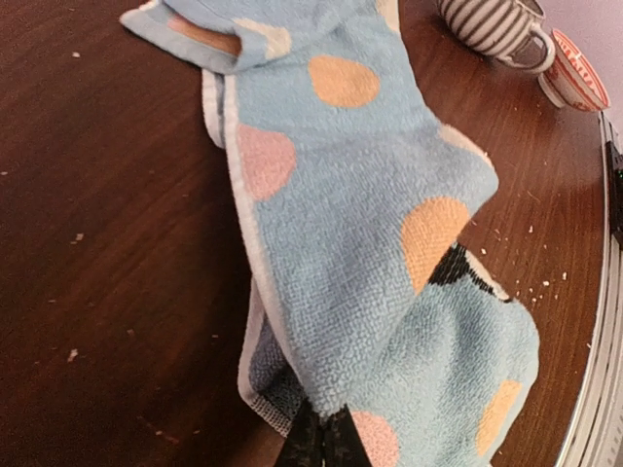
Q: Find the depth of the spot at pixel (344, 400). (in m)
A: 0.083 meters.
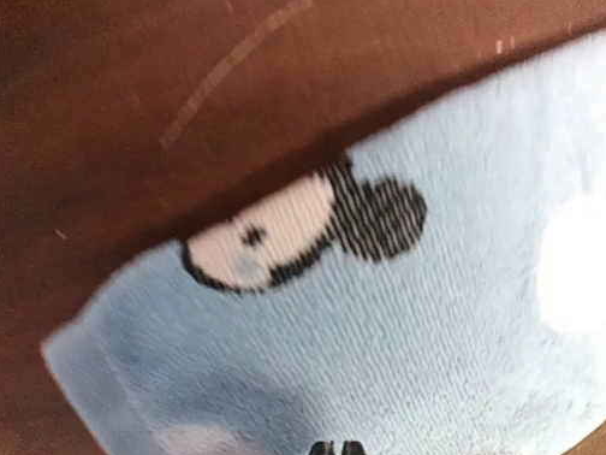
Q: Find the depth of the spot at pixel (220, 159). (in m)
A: 0.100 meters.
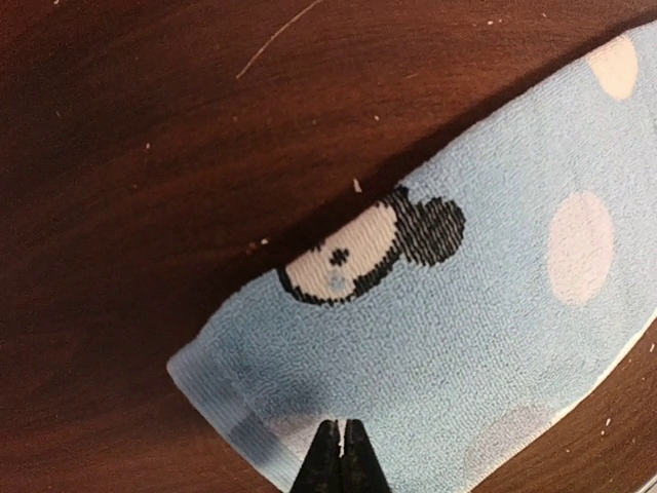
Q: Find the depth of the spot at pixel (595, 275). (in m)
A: 0.119 meters.
